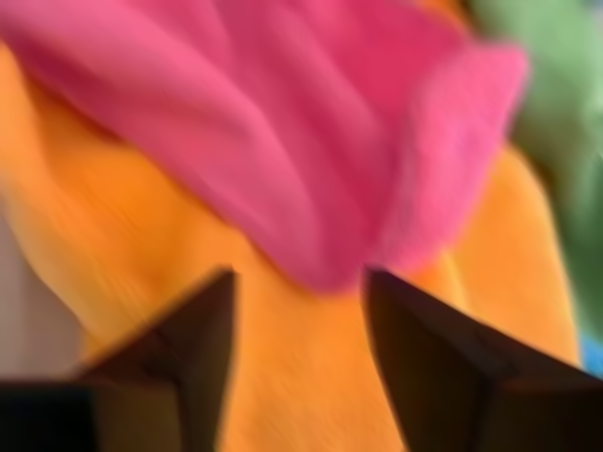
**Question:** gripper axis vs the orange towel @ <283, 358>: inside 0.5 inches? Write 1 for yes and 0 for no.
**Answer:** 0

